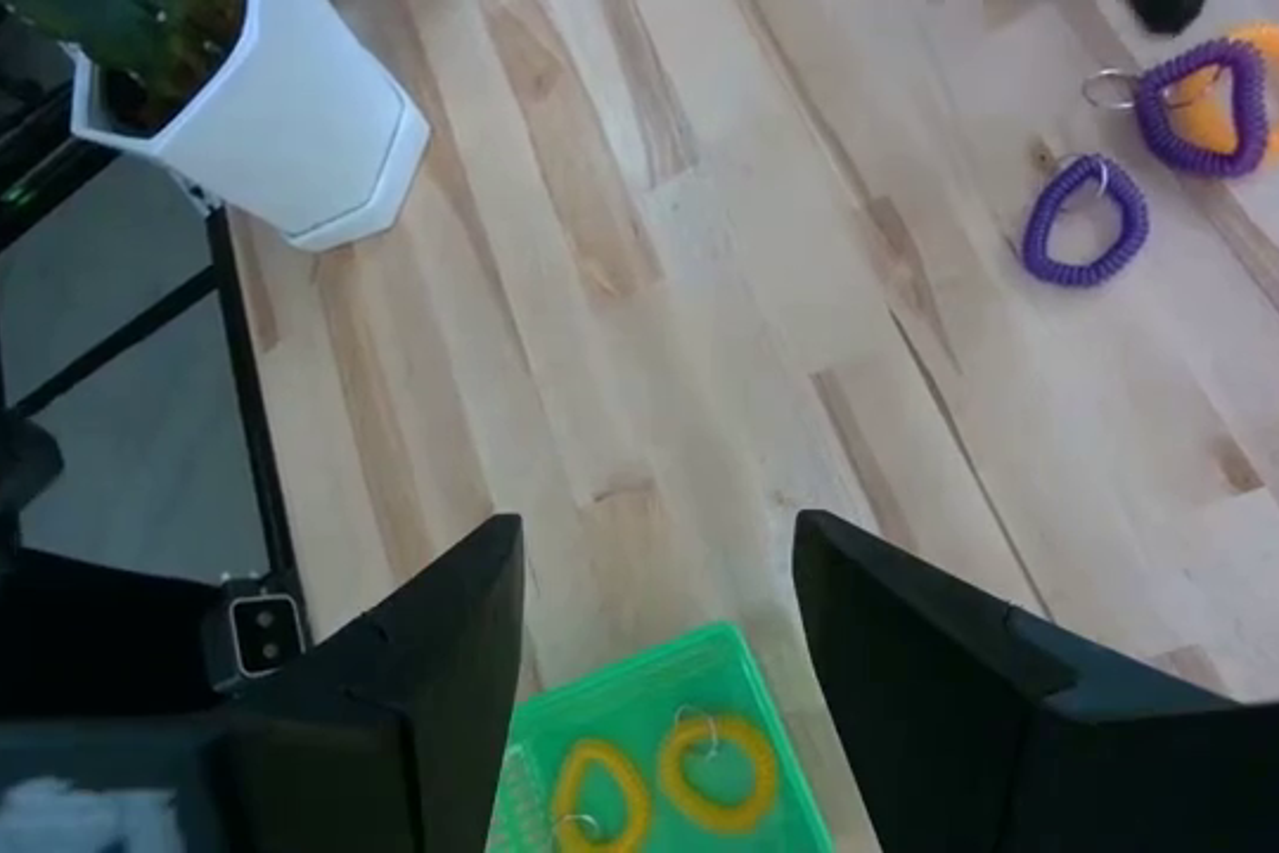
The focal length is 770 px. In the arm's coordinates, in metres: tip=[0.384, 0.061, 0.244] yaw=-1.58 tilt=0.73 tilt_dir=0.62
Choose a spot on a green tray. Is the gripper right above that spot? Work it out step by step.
Green tray: pixel (616, 707)
Where the gripper would land: (901, 578)
Error right in the image ≈ -0.129 m
Error up in the image ≈ -0.059 m
Image right, in the arm's axes = (cos(yaw), sin(yaw)) = (cos(-1.58), sin(-1.58)) = (-0.009, -1.000)
Image up, in the arm's axes = (-sin(yaw), cos(yaw)) = (1.000, -0.009)
Move = error right × image right + error up × image up = -0.129 × (-0.009, -1.000) + (-0.059) × (1.000, -0.009) = (-0.058, 0.130) m
New position = tip + move = (0.384, 0.061) + (-0.058, 0.130) = (0.326, 0.191) m
Distance to move = √((-0.058)² + 0.130²) = 0.142 m
Lined up (within 0.02 m)? 0.142 ≥ 0.02, so no
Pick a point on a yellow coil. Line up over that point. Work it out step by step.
Yellow coil: pixel (590, 749)
Where the gripper would land: (901, 578)
Error right in the image ≈ -0.143 m
Error up in the image ≈ -0.079 m
Image right, in the arm's axes = (cos(yaw), sin(yaw)) = (cos(-1.58), sin(-1.58)) = (-0.009, -1.000)
Image up, in the arm's axes = (-sin(yaw), cos(yaw)) = (1.000, -0.009)
Move = error right × image right + error up × image up = -0.143 × (-0.009, -1.000) + (-0.079) × (1.000, -0.009) = (-0.078, 0.144) m
New position = tip + move = (0.384, 0.061) + (-0.078, 0.144) = (0.306, 0.205) m
Distance to move = √((-0.078)² + 0.144²) = 0.164 m
Lined up before moving (within 0.02 m)? 0.164 ≥ 0.02, so no
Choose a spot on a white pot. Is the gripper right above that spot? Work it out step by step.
White pot: pixel (297, 138)
Where the gripper would land: (901, 578)
Error right in the image ≈ -0.267 m
Error up in the image ≈ 0.226 m
Image right, in the arm's axes = (cos(yaw), sin(yaw)) = (cos(-1.58), sin(-1.58)) = (-0.009, -1.000)
Image up, in the arm's axes = (-sin(yaw), cos(yaw)) = (1.000, -0.009)
Move = error right × image right + error up × image up = -0.267 × (-0.009, -1.000) + 0.226 × (1.000, -0.009) = (0.228, 0.265) m
New position = tip + move = (0.384, 0.061) + (0.228, 0.265) = (0.612, 0.326) m
Distance to move = √(0.228² + 0.265²) = 0.350 m
Lined up (within 0.02 m)? 0.350 ≥ 0.02, so no
